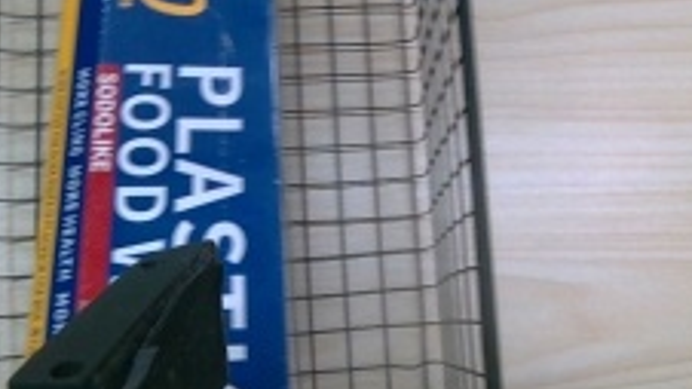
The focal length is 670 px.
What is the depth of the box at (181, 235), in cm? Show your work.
True span: about 4.8 cm
Edges: (39, 241), (281, 231)
Apparent span = sqrt((281 - 39)^2 + (241 - 231)^2) = 242 px
Distance = focal length * true span / apparent span = 670 * 4.8 / 242 = 13.3 cm
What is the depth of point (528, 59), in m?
0.253
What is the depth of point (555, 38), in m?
0.255
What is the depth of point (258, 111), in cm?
14.7
